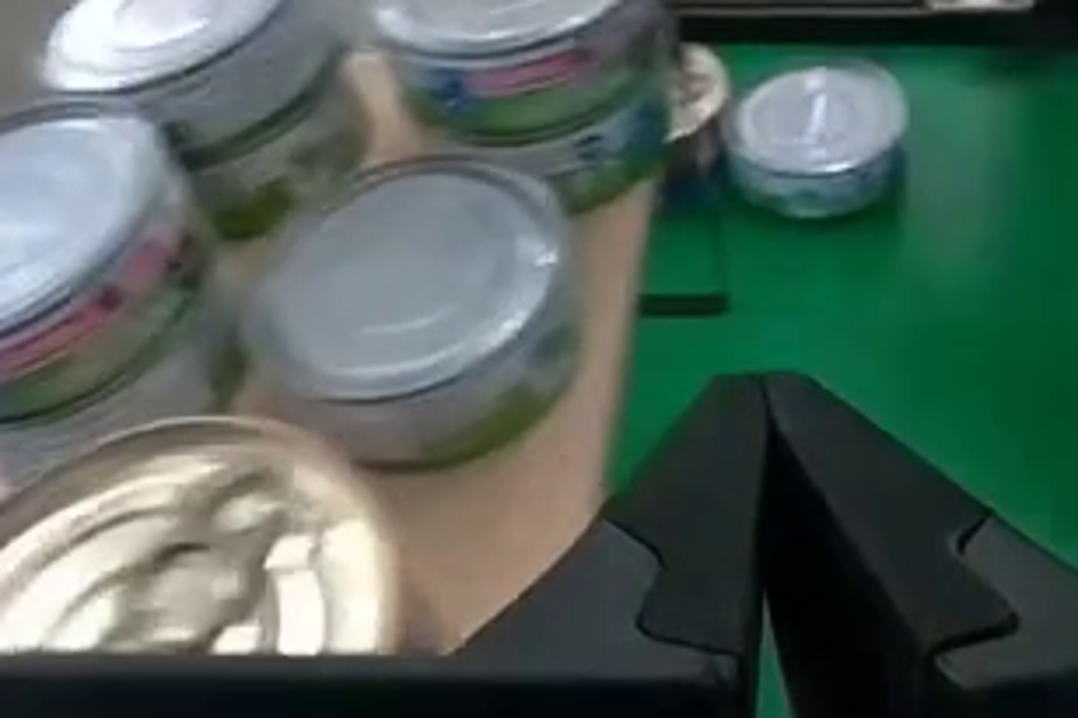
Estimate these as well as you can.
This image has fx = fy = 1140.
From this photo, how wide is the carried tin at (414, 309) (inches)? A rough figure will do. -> 3
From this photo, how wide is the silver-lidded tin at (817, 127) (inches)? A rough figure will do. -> 3
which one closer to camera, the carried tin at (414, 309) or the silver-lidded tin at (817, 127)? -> carried tin
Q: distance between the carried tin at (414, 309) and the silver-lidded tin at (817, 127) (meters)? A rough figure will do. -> 0.28
